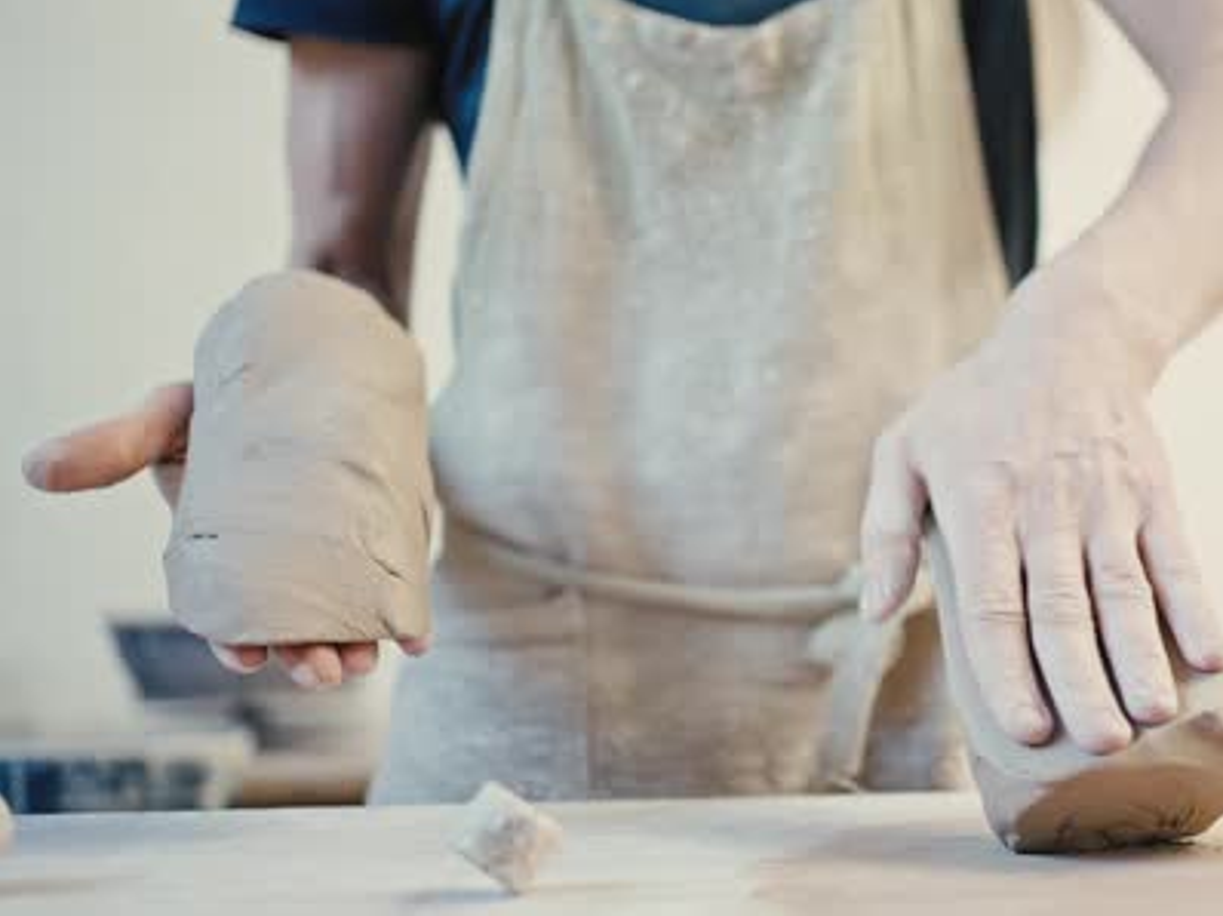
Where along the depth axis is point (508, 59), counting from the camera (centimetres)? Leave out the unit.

151.5

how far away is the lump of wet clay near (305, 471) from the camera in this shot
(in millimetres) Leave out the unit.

1176

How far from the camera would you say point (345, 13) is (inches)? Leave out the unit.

61.2

